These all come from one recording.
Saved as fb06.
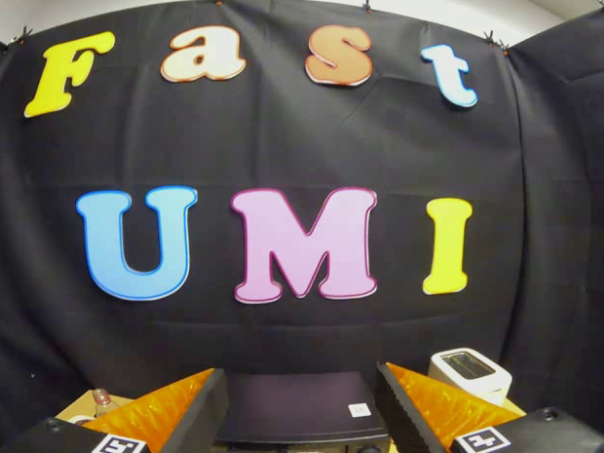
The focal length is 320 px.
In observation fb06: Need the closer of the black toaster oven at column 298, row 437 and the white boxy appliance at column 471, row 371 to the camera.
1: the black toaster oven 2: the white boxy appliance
1
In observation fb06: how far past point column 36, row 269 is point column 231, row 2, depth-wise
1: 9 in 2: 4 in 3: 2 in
1
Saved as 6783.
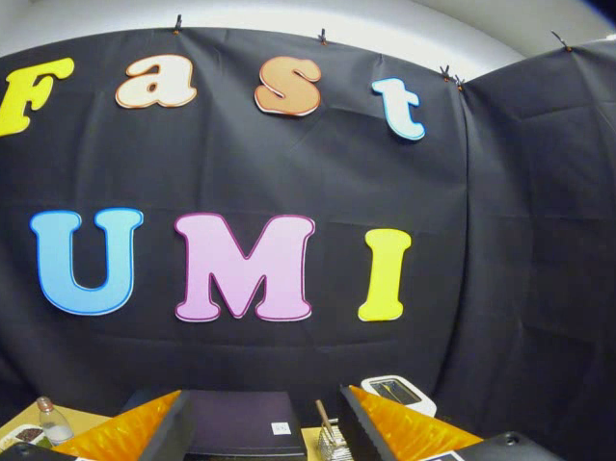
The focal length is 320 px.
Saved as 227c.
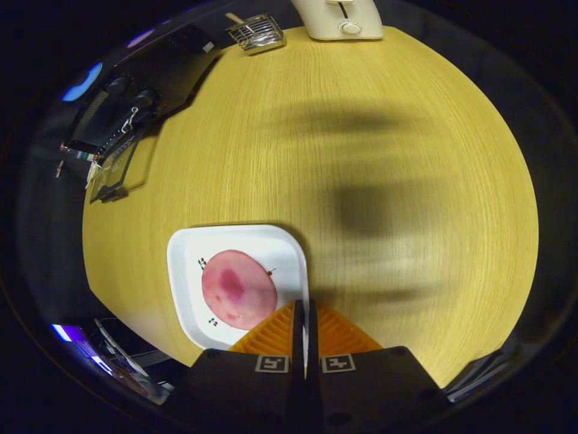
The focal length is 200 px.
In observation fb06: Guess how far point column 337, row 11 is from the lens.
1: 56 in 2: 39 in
2
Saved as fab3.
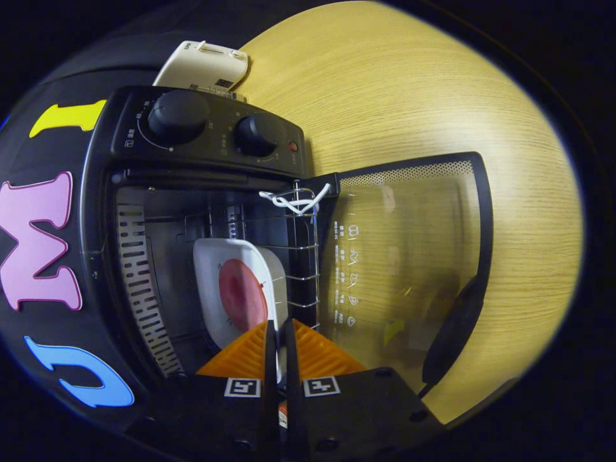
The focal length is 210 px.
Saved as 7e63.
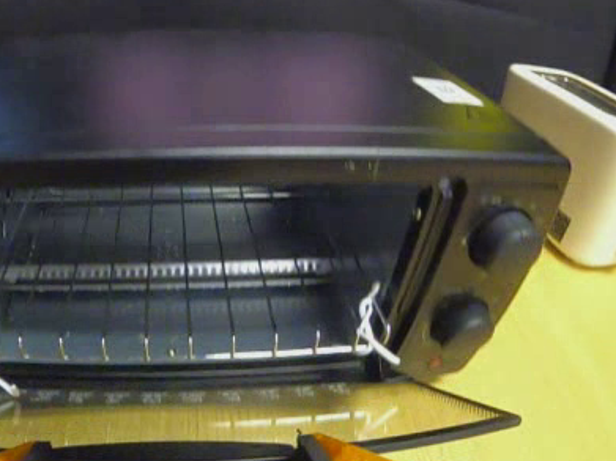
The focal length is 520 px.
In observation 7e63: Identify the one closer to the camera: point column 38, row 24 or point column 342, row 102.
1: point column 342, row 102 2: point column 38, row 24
1
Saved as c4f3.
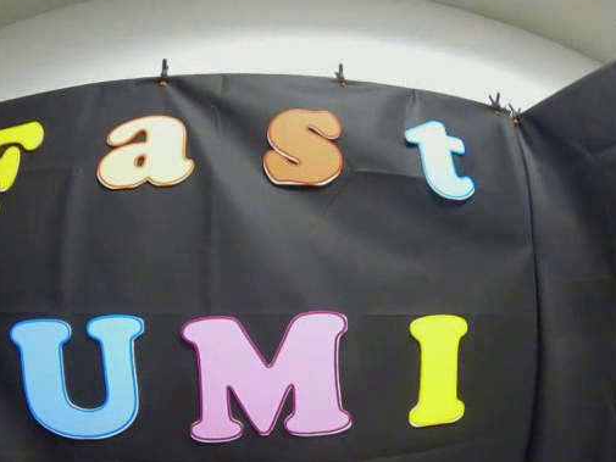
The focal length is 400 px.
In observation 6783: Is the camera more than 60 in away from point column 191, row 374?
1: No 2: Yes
1
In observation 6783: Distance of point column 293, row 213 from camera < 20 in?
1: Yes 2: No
2
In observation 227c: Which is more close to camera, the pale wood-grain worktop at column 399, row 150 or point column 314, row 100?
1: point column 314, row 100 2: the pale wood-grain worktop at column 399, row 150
2
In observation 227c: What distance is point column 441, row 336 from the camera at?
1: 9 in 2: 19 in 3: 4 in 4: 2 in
3
